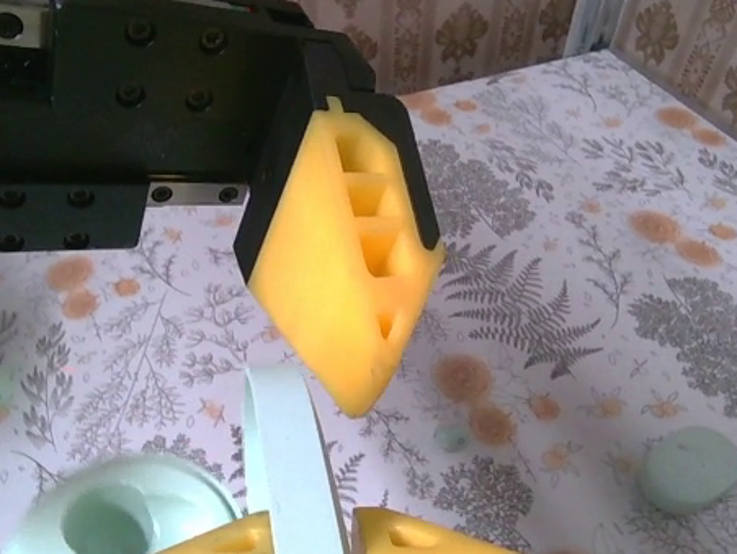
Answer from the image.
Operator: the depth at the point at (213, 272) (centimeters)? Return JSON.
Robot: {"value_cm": 52.1}
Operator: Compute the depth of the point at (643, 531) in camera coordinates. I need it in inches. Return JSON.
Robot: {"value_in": 14.9}
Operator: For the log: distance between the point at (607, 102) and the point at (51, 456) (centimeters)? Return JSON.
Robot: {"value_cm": 63.2}
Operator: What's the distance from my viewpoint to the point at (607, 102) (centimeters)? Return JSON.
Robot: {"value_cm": 70.6}
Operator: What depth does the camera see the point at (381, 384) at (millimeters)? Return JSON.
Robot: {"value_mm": 125}
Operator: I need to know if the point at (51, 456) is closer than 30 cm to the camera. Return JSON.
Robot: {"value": false}
